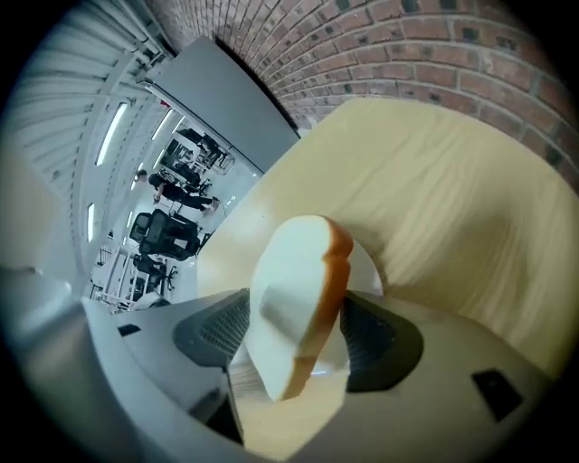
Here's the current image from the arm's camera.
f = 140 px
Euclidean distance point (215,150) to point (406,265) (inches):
178.5
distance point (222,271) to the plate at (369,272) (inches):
10.0
